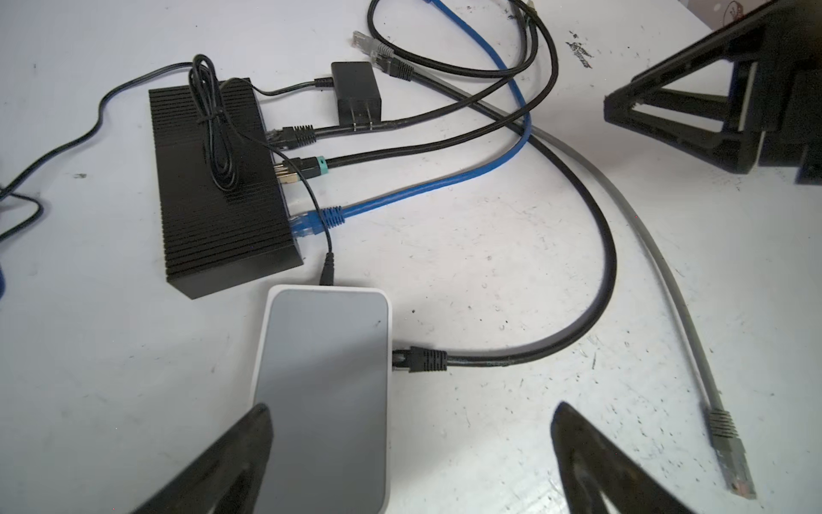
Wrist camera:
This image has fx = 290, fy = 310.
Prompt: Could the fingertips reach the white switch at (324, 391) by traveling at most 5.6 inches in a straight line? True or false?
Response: true

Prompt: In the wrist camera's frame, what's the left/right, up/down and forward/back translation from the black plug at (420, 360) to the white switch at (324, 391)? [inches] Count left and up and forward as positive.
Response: +1.9, -0.3, -0.8

